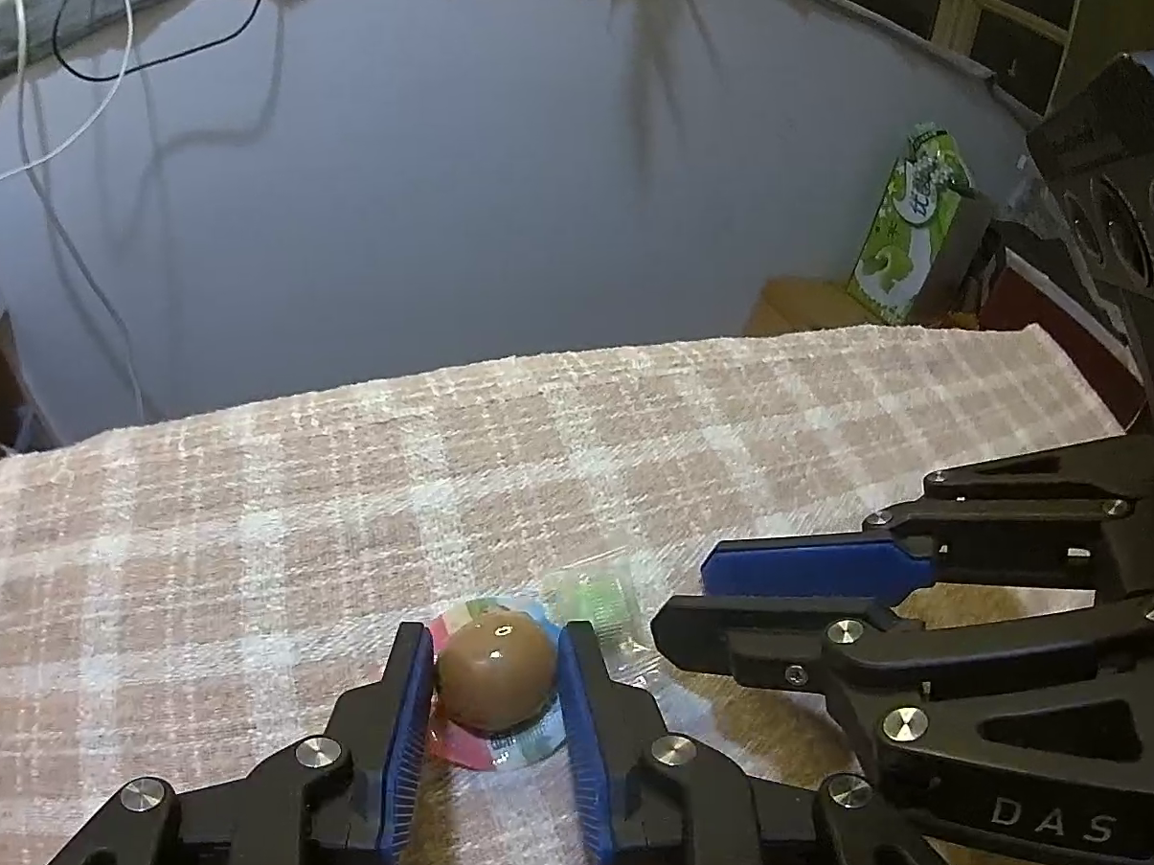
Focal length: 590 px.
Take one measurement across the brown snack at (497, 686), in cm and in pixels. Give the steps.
True size ≈ 2.7 cm
Edge pixels: (497, 609), (497, 733)
Size in pixels = 733 - 609 = 124 px
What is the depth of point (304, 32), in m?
0.37
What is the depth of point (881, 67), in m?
0.49
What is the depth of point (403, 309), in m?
0.63
